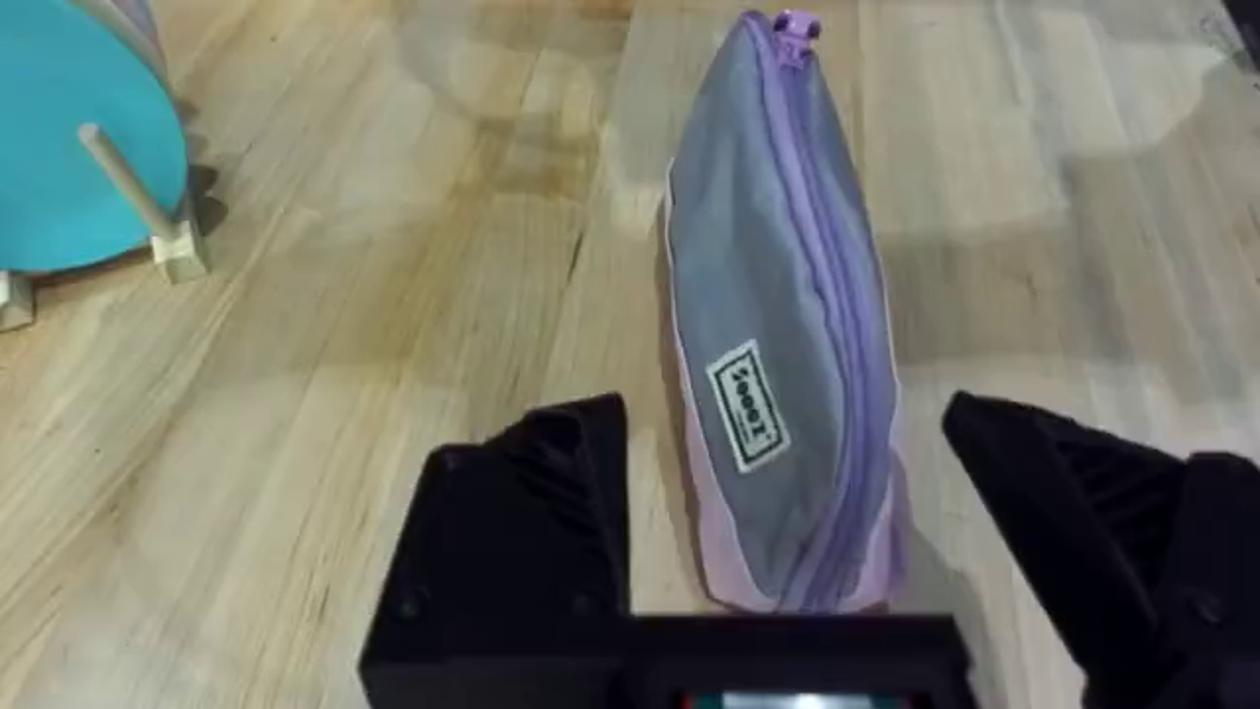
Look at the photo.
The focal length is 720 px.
The small white sewn label seen at (745, 381), length end to end?
Answer: 0.038 m
Not the pixel distance, the real one: how far is the small white sewn label seen at (745, 381) from the purple zipper seen at (831, 296)?
Answer: 0.039 m
